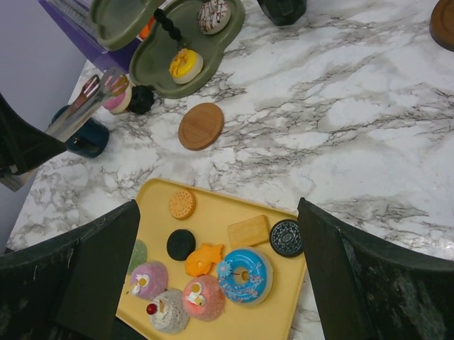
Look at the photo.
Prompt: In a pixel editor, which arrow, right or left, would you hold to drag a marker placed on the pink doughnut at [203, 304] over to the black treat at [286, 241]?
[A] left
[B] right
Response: [B]

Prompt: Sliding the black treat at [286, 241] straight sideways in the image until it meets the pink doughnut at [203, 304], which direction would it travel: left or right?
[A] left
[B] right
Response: [A]

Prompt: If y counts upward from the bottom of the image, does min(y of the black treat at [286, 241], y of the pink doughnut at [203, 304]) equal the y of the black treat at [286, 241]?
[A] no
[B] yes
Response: [A]

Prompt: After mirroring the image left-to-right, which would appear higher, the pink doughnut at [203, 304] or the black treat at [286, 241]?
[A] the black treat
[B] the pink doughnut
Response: [A]

